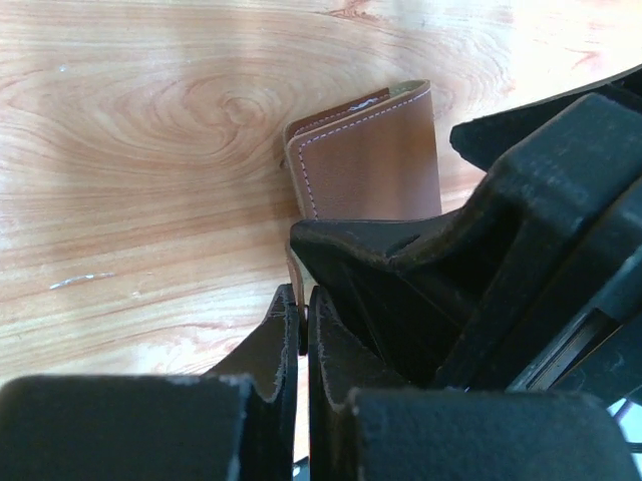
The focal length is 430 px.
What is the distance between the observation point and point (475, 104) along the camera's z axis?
22.2 cm

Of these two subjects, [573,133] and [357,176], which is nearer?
[573,133]

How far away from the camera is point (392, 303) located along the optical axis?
113 millimetres

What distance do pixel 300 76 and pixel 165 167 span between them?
61 millimetres

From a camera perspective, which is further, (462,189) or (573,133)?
(462,189)

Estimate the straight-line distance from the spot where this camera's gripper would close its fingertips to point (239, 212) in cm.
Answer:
4.0

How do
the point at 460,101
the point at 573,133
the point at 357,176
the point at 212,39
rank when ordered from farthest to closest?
the point at 460,101 → the point at 357,176 → the point at 212,39 → the point at 573,133

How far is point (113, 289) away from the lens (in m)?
0.142

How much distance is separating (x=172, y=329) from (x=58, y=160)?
0.069 m

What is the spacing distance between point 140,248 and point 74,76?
2.18 inches

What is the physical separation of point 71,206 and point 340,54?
0.368 feet

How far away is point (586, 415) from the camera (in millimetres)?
32

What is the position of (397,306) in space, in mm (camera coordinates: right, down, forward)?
(19, 17, 111)

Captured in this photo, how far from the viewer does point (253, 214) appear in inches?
6.51

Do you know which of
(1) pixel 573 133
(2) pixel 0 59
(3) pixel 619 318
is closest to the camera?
(1) pixel 573 133

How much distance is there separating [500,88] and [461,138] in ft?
0.183

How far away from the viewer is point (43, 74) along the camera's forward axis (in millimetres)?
118

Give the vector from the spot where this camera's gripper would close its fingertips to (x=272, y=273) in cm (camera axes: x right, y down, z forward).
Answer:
(-1.4, -0.6, 2.8)

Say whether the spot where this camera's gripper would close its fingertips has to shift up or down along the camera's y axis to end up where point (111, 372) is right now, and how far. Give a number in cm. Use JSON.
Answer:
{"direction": "down", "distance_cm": 2.7}

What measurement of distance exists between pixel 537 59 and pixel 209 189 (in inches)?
7.87

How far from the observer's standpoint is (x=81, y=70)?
0.123m

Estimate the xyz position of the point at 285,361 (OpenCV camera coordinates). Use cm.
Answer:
(-0.7, 2.4, 8.4)

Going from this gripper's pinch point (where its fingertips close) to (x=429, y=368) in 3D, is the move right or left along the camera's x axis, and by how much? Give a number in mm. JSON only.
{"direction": "right", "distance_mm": 33}

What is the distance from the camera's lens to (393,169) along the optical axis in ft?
0.561

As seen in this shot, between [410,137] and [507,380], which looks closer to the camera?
[507,380]

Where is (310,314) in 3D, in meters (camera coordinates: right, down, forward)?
(-0.003, 0.020, 0.115)

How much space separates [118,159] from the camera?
13.4cm
